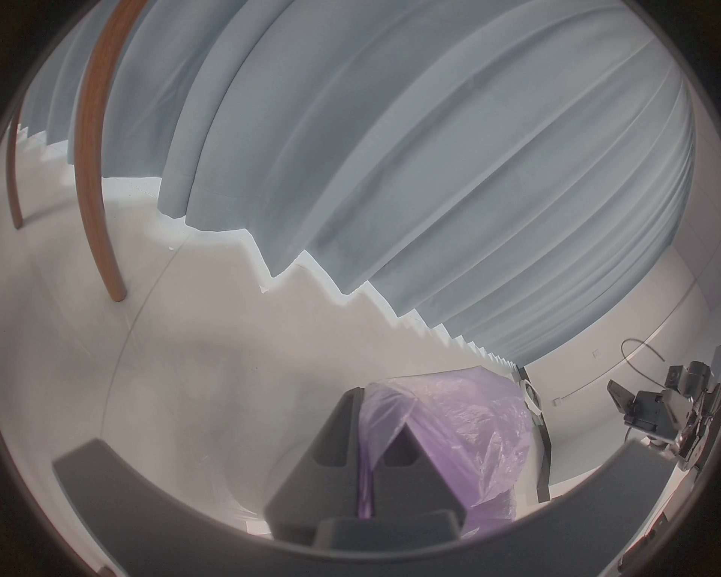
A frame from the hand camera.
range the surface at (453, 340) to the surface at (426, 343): 28 centimetres.
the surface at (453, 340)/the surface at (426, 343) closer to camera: The surface at (426, 343).
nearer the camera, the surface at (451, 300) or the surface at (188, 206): The surface at (188, 206).
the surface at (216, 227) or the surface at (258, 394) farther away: The surface at (216, 227).
